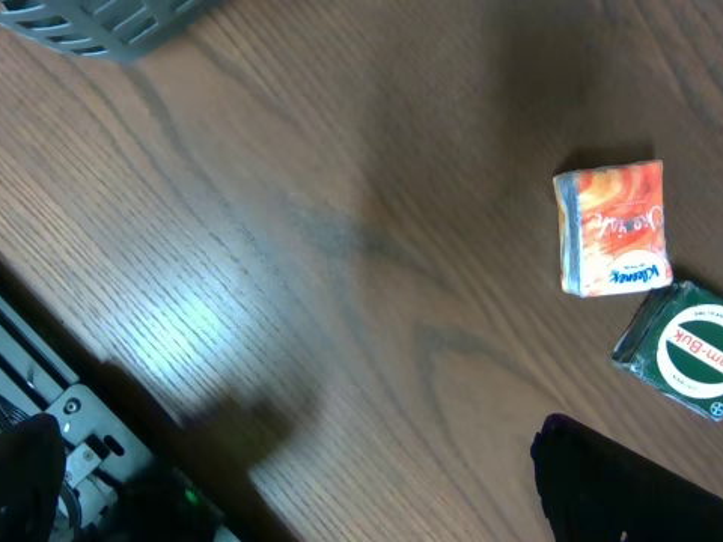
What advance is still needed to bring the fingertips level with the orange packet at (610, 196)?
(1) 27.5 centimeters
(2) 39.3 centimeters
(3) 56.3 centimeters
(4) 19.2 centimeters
4
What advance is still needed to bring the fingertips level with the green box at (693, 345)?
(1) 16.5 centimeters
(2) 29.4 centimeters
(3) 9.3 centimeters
1
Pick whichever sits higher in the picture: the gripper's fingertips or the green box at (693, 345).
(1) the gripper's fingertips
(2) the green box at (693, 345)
2
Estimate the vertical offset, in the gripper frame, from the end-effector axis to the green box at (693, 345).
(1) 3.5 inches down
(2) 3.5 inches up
1
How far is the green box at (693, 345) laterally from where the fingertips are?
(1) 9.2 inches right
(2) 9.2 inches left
1
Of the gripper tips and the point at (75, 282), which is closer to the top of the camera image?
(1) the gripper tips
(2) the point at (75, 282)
2
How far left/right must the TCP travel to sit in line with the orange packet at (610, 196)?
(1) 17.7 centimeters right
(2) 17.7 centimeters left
1
